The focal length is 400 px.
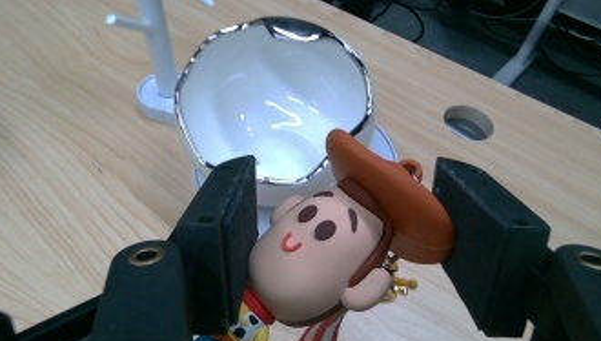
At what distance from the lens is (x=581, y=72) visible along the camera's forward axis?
5.308ft

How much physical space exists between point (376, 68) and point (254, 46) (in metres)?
0.18

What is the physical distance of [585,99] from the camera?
1.50 meters

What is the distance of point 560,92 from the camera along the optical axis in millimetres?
1521

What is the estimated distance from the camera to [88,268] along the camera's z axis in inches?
10.77

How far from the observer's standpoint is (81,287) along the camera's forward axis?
0.871 feet

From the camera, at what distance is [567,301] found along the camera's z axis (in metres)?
0.06

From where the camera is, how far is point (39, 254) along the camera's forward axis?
0.915 ft

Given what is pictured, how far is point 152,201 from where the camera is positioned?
0.31 meters

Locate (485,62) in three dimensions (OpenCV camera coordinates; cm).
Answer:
(75.5, -43.8, 159.1)

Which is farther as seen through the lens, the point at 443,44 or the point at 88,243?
the point at 443,44

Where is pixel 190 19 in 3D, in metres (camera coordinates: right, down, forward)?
(-0.131, -0.181, 0.478)

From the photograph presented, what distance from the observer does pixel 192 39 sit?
452 mm

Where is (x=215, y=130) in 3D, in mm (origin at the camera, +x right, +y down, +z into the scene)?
(-64, -30, 304)

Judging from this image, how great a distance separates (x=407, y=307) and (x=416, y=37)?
1.62 metres

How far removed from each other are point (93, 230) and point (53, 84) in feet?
0.60

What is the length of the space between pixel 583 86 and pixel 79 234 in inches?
73.03

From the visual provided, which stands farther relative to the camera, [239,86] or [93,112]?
[93,112]

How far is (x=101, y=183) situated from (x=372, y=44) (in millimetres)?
325

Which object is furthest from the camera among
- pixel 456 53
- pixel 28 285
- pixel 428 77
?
pixel 456 53

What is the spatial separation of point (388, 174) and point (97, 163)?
315 millimetres

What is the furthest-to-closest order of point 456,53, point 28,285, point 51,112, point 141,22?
1. point 456,53
2. point 51,112
3. point 141,22
4. point 28,285

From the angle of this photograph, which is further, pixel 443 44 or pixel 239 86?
pixel 443 44
